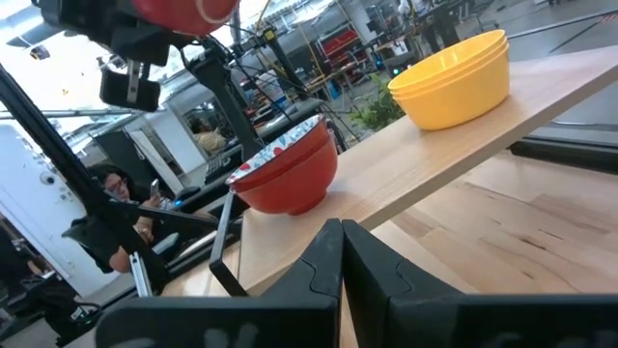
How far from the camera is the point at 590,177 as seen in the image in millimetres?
368

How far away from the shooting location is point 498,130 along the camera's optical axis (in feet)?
0.86

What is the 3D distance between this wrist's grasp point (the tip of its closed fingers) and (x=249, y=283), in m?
0.17

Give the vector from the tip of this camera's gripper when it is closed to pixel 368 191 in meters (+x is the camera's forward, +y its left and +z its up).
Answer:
(0.178, -0.042, 0.004)

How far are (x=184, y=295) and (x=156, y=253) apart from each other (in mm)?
169

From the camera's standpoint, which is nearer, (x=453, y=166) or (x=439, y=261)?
(x=453, y=166)

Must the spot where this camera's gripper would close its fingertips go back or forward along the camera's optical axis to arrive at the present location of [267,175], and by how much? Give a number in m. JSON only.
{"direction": "forward", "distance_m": 0.157}

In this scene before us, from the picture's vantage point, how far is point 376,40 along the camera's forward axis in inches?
145.09

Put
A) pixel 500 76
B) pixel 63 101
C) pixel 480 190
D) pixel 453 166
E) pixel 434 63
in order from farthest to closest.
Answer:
pixel 63 101
pixel 480 190
pixel 434 63
pixel 500 76
pixel 453 166

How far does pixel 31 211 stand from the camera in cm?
313.5

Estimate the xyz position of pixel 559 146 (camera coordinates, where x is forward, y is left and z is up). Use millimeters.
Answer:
(412, -330, 38)

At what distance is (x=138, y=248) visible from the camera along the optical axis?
732 mm

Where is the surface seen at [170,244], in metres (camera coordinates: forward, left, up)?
(0.797, 0.358, -0.175)

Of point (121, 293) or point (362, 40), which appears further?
point (362, 40)

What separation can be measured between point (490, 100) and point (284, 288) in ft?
1.01

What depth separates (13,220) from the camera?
9.879 feet

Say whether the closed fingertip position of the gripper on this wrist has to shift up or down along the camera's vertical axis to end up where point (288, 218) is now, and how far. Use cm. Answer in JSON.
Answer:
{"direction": "down", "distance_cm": 2.7}

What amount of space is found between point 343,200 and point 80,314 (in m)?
0.81

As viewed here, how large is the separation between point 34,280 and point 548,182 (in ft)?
3.32

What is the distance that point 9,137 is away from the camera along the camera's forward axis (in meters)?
3.13

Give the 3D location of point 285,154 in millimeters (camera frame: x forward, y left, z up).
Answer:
(261, 21, 18)

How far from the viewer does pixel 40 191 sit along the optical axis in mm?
3228

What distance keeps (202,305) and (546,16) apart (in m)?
4.44

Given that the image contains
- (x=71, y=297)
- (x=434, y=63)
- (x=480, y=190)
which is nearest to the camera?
(x=434, y=63)

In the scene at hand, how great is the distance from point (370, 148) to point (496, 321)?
0.36 m

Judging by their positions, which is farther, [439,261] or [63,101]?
[63,101]

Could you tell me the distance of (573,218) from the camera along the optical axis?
1.080 ft
